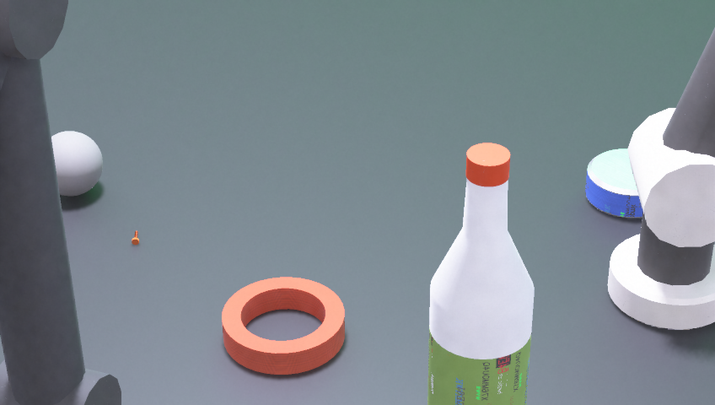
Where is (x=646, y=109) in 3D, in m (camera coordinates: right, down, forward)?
(0.325, -0.105, 1.655)

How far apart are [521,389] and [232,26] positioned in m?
0.863

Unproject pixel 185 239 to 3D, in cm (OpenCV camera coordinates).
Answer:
(-17.0, 3.6, 145.3)

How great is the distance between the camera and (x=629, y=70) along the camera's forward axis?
1730 mm

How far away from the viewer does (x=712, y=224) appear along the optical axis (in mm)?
1270

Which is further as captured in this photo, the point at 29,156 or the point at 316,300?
the point at 316,300

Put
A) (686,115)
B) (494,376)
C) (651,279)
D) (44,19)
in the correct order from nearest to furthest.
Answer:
(44,19), (494,376), (686,115), (651,279)

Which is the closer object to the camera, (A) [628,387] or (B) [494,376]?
(B) [494,376]

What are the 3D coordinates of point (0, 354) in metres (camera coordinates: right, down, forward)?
(-0.318, 0.135, 1.308)

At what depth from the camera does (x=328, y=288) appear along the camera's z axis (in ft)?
4.413

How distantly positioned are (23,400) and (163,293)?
362mm

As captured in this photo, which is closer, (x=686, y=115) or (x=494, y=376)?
(x=494, y=376)

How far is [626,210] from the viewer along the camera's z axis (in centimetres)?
146.5

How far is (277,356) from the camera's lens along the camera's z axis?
1271 millimetres

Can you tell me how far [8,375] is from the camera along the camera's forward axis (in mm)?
1030

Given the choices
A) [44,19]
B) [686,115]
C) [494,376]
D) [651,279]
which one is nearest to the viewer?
[44,19]

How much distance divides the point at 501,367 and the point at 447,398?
5.3cm

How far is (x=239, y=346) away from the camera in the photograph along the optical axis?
128.2 cm

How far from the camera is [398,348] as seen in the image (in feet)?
4.296

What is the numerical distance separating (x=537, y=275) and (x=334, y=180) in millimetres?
258

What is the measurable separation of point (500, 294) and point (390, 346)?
0.286 m

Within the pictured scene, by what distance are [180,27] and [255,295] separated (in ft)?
1.956

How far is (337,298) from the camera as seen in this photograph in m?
1.332
